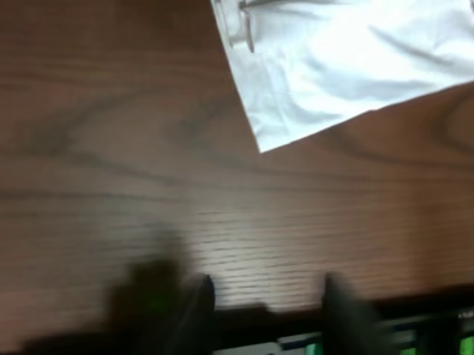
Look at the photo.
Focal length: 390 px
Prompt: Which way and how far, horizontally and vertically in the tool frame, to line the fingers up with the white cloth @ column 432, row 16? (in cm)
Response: 12.6 centimeters right; 3.9 centimeters up

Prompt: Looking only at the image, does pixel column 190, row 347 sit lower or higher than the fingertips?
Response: lower

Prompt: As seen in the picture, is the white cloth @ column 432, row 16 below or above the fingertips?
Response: above

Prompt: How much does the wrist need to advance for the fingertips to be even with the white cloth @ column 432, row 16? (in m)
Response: 0.226 meters

